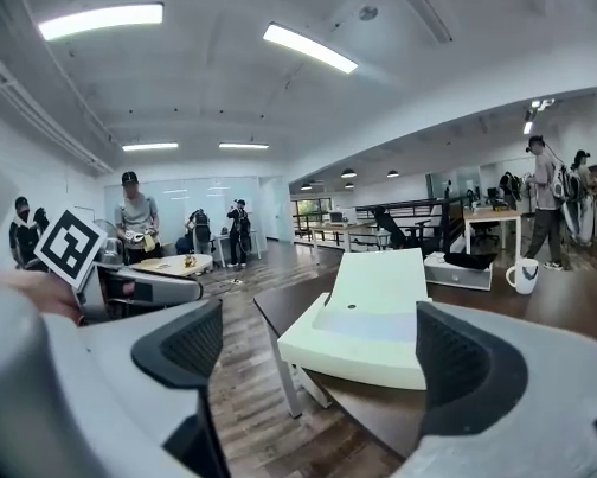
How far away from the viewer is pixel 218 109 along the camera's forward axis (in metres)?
3.48

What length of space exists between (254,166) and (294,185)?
1.46 meters

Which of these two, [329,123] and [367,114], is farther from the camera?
[329,123]

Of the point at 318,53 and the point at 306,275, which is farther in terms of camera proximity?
the point at 306,275

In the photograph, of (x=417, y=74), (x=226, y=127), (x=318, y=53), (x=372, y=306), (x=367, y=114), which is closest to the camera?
(x=372, y=306)

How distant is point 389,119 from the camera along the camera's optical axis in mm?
2475

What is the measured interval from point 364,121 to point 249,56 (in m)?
2.43

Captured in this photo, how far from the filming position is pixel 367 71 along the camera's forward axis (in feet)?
7.66

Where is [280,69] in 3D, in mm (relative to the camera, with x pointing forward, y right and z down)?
(2447, -402, -3070)

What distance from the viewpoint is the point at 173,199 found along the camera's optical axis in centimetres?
429.4

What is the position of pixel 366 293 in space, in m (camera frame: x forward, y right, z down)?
(0.579, 0.228, 0.190)

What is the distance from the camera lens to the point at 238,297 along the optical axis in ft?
8.21

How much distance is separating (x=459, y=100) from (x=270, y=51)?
3017 millimetres

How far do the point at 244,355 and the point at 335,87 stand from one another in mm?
4566

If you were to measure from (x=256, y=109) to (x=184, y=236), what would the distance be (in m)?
3.78

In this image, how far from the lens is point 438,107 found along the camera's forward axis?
5.702 feet

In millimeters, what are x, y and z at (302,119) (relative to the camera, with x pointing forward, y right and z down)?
(4294, 71, -3286)

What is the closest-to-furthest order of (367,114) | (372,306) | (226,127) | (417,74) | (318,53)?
1. (372,306)
2. (318,53)
3. (417,74)
4. (367,114)
5. (226,127)

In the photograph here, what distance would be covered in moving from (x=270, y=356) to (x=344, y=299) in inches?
43.86

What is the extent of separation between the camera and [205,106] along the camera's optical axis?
325.2 cm

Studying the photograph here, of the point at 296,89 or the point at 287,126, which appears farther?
the point at 287,126

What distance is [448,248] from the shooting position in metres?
2.27

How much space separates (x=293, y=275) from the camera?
3.15 metres
